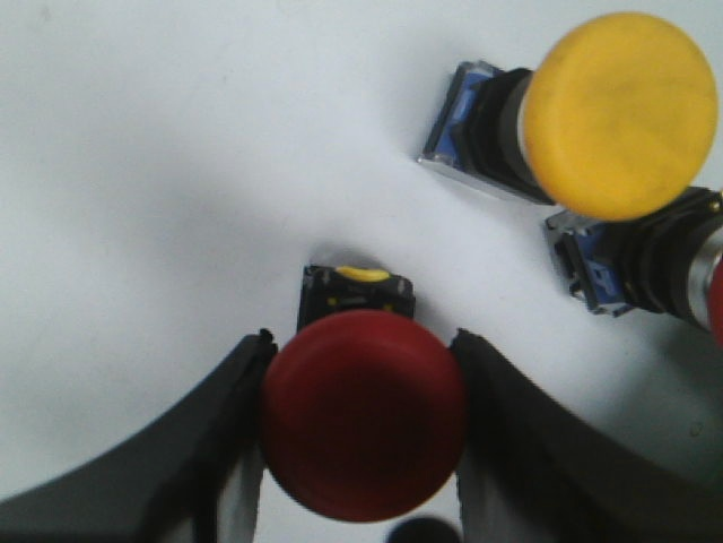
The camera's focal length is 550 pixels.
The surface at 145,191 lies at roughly 162 mm from the camera.
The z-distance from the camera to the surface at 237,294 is 170 mm.
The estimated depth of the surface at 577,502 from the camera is 66 mm.
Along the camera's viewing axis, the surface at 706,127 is 107 mm out.
